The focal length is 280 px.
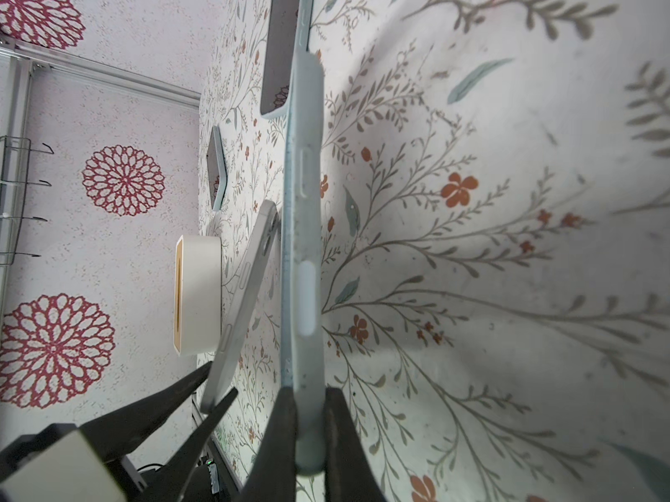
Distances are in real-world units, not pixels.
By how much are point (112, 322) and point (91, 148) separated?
392 millimetres

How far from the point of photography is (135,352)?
623mm

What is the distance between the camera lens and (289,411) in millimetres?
79

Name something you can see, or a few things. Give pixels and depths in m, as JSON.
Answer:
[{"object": "pale blue case", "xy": [302, 216], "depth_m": 0.095}]

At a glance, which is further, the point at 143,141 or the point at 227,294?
the point at 143,141

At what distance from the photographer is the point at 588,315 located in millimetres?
87

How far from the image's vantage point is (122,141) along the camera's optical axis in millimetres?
665

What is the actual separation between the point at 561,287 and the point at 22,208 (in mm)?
842

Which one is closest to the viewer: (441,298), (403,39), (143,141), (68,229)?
(441,298)

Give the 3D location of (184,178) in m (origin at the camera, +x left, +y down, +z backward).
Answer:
(0.420, -0.190, -0.743)

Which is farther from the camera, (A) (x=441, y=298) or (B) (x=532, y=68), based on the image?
(A) (x=441, y=298)

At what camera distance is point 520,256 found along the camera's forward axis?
0.101 m

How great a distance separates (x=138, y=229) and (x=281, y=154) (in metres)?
0.593

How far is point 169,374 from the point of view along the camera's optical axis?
659mm

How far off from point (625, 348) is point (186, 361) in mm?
791

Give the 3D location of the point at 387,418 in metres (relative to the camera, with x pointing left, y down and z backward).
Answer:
(-0.026, 0.080, -0.148)

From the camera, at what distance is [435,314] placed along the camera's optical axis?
0.414 feet

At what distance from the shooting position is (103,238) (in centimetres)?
61.5
